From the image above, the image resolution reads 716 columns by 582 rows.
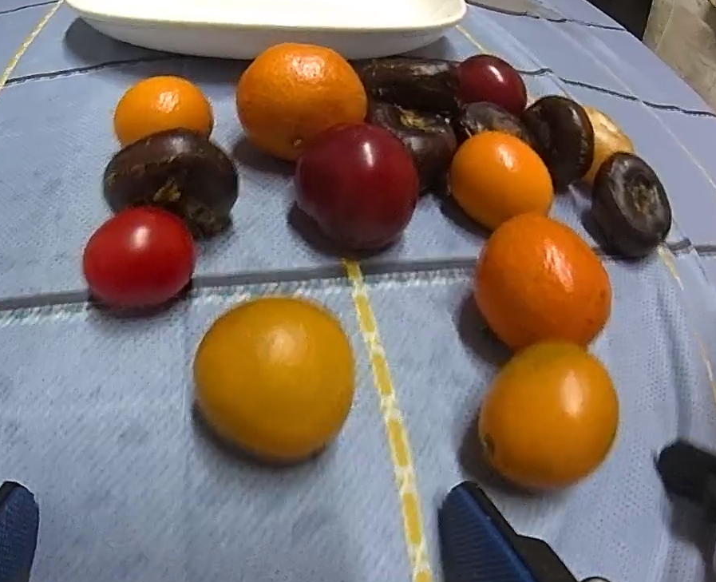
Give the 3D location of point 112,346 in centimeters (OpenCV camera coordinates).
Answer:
(-6.8, 1.5, 12.4)

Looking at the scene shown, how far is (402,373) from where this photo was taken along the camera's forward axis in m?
0.139

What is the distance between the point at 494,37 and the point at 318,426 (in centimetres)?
36.6

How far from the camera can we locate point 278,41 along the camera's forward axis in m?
0.202

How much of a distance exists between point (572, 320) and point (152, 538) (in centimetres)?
12.0

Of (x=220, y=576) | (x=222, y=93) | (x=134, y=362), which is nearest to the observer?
(x=220, y=576)

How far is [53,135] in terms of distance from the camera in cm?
18.0

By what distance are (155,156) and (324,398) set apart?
0.082 m

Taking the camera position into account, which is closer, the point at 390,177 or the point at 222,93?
the point at 390,177

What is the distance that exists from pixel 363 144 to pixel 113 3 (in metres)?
0.246

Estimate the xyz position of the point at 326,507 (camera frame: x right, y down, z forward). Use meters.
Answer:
(-0.006, 0.052, 0.110)

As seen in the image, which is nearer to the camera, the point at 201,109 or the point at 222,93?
the point at 201,109

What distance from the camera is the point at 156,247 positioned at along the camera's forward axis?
12.1 cm

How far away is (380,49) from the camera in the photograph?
22.8cm

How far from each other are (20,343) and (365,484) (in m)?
0.106

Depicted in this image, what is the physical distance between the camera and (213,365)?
9.6 cm

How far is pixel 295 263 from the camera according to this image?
0.512 ft

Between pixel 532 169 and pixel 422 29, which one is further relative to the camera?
pixel 422 29

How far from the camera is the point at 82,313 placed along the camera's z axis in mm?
128

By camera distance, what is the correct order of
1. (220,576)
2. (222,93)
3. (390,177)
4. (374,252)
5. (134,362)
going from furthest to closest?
(222,93)
(374,252)
(390,177)
(134,362)
(220,576)

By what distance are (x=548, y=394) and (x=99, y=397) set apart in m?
0.113

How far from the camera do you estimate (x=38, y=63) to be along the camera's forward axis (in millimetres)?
224

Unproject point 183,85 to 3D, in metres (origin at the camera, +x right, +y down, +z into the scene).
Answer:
(-0.059, -0.077, 0.160)
